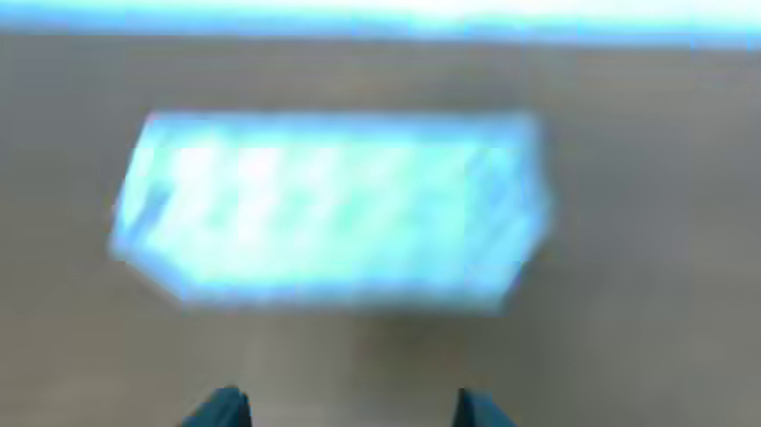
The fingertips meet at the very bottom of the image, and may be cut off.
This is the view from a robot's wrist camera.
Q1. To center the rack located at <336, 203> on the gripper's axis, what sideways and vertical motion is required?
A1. Move 0.009 m left and 0.030 m down.

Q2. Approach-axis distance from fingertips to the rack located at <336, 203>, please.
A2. 0.157 m from the fingertips.

